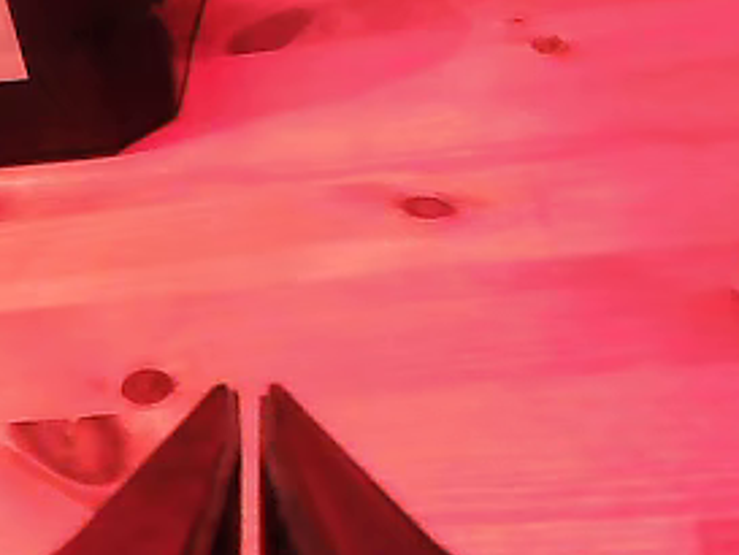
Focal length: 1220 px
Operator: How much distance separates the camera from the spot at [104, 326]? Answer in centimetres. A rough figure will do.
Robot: Estimated at 36 cm.
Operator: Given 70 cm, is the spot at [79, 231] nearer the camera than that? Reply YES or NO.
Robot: YES.
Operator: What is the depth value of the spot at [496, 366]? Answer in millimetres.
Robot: That's 331 mm.
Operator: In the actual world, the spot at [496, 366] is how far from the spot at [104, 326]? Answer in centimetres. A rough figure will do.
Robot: Around 12 cm, point to point.
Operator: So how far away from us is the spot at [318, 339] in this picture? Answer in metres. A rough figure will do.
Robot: I'd say 0.35 m.
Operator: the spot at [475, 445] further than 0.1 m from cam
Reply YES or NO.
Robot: YES.
